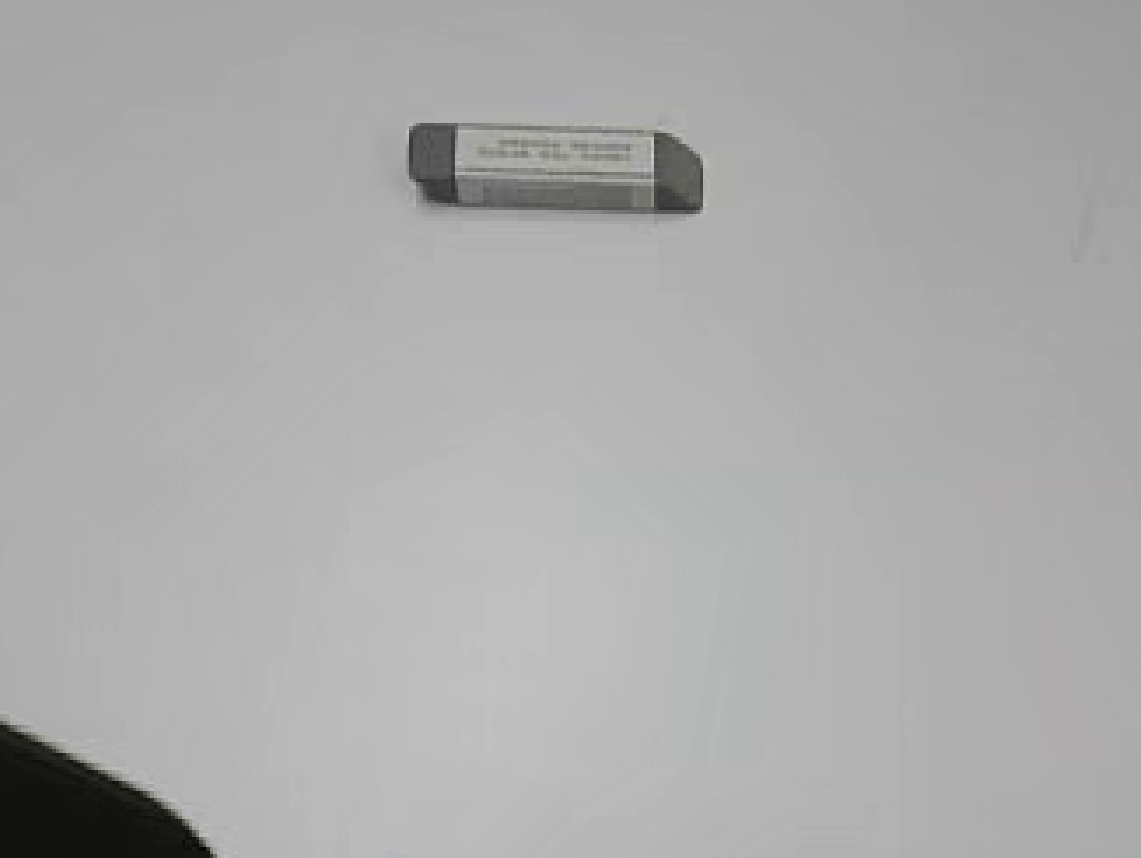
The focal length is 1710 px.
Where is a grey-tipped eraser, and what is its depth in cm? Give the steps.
Pixel: (484, 166)
Edge pixels: (410, 162), (700, 172)
Apparent size = sqrt((700 - 410)^2 + (172 - 162)^2) = 290 px
Real size: about 6.3 cm
Depth = focal length * real size / apparent size = 1710 * 6.3 / 290 = 37.1 cm
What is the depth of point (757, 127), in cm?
39.7
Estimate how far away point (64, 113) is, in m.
0.38
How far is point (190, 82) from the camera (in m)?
0.39
